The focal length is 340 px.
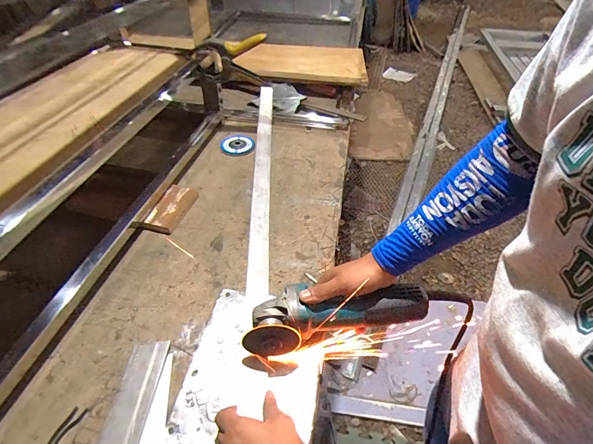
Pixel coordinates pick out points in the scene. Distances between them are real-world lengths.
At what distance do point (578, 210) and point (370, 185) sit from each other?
192.4 cm

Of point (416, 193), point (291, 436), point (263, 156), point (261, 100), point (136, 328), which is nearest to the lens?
point (291, 436)

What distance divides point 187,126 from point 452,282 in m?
1.328

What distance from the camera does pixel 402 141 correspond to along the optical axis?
2.510m

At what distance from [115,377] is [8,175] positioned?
0.321 m

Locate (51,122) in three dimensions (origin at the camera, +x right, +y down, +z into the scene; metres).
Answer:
(-0.398, -0.162, 0.560)

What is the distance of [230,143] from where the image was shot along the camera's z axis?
919mm

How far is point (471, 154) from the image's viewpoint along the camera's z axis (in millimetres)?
445

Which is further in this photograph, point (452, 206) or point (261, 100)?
point (261, 100)

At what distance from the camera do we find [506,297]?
0.309 meters

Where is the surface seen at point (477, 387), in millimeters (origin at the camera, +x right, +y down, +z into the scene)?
(227, 207, 431)

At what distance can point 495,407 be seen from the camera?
1.025ft

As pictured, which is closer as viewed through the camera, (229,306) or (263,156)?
(229,306)

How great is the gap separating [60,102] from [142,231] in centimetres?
26.1

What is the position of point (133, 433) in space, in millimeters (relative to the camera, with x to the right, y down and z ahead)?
(-209, 272, 442)

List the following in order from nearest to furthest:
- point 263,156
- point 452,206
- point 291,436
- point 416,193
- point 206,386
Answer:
point 291,436
point 452,206
point 206,386
point 263,156
point 416,193

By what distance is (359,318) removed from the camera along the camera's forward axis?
51.2 centimetres

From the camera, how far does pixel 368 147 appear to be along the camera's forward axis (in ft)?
8.005

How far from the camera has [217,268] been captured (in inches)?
25.21

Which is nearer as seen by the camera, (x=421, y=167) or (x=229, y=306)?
(x=229, y=306)

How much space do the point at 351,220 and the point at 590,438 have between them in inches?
65.40

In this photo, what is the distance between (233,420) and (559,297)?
14.20 inches

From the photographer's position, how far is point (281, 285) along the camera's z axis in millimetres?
624
